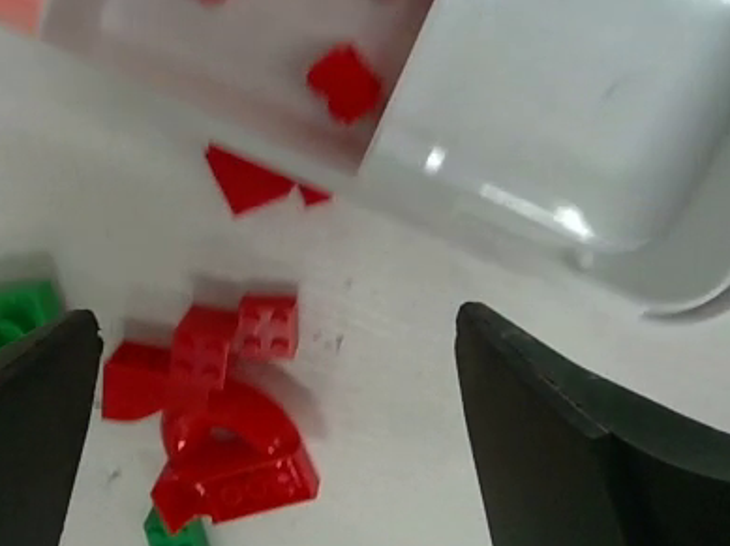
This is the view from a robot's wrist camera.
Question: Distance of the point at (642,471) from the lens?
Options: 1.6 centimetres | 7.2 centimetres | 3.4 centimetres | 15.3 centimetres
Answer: 7.2 centimetres

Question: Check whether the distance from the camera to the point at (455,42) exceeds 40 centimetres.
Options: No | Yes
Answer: No

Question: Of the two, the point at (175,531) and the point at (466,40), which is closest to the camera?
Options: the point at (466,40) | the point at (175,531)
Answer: the point at (466,40)

